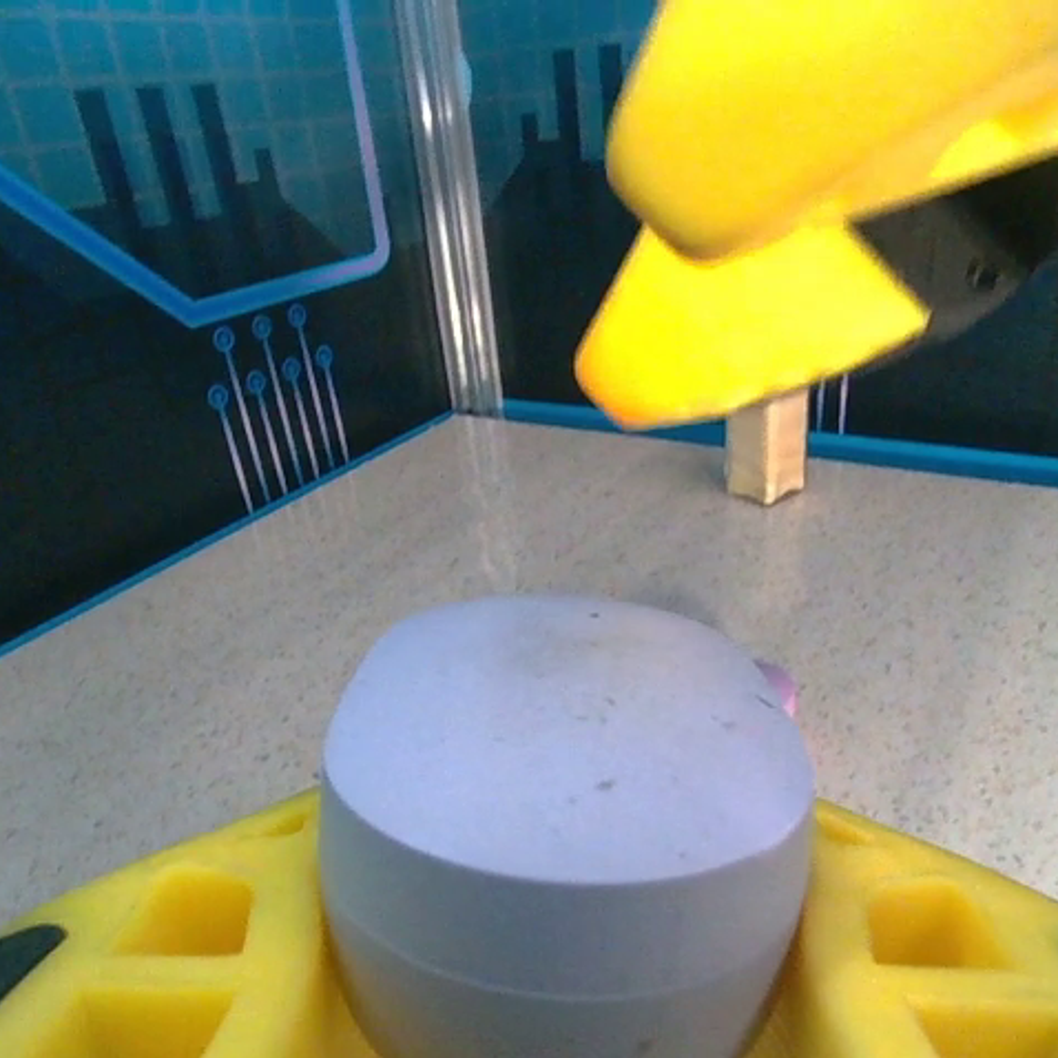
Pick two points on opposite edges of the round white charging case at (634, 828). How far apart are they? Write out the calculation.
Real size ~ 3.5 cm
Endpoints: (319, 828), (808, 828)
Size in pixels = 808 - 319 = 489 px
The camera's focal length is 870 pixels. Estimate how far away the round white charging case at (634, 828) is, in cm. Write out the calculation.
Distance from the camera = focal length * real size / size in pixels = 870 * 3.5 / 489 = 6.2 cm
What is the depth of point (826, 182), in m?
0.07
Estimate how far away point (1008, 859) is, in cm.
30.6
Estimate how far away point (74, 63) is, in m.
0.52
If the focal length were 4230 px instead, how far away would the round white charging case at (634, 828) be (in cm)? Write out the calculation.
Distance from the camera = focal length * real size / size in pixels = 4230 * 3.5 / 489 = 30.3 cm
